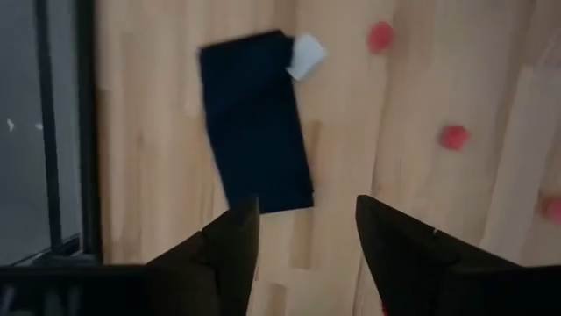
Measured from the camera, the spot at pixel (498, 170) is thirty-three centimetres away.
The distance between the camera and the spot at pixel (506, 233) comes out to thirty-four centimetres.
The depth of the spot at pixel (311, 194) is thirty-six centimetres.
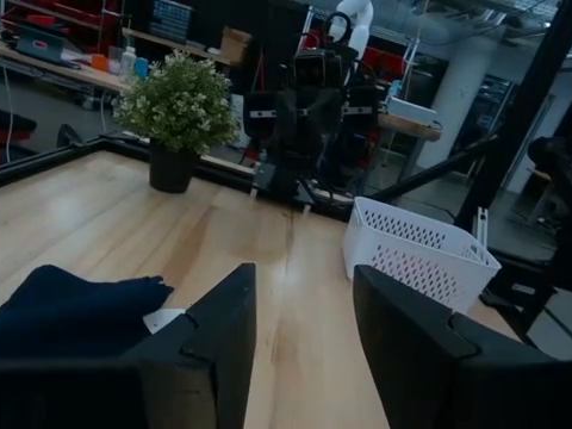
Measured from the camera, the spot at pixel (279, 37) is four hundred fifty centimetres away.
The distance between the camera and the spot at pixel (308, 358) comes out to thirty-six centimetres.
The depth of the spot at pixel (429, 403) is seven centimetres.
